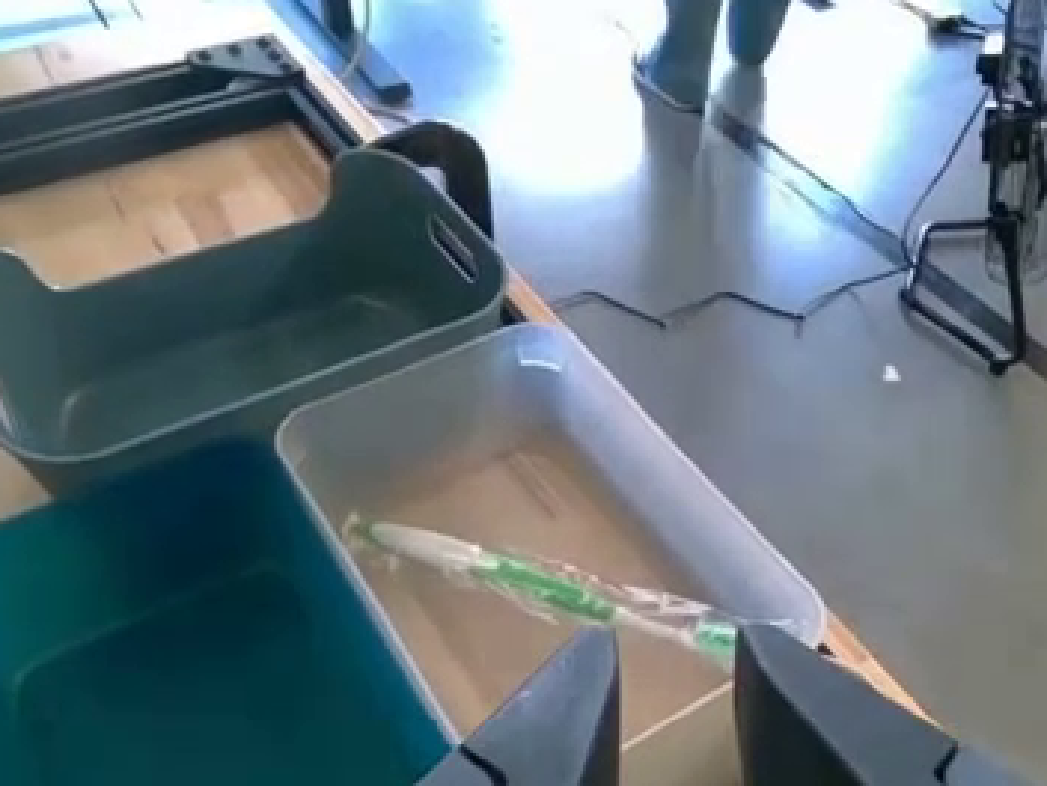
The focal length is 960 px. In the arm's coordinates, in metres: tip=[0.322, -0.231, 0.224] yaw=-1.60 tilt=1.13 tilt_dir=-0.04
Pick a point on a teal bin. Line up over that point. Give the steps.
Teal bin: at (179, 719)
Where the gripper would land: below the picture
Offset right in the picture ≈ -0.159 m
Offset up in the picture ≈ 0.120 m
Picture right, in the arm's axes = (cos(yaw), sin(yaw)) = (cos(-1.60), sin(-1.60)) = (-0.029, -1.000)
Picture up, in the arm's axes = (-sin(yaw), cos(yaw)) = (1.000, -0.029)
Move = offset right * picture right + offset up * picture up = -0.159 * (-0.029, -1.000) + 0.120 * (1.000, -0.029) = (0.125, 0.156) m
Goal = tip + move = (0.322, -0.231) + (0.125, 0.156) = (0.447, -0.075) m
Length of the move = sqrt(0.125^2 + 0.156^2) = 0.200 m
Lined up before the move (within 0.02 m)? 0.200 >= 0.02, so no
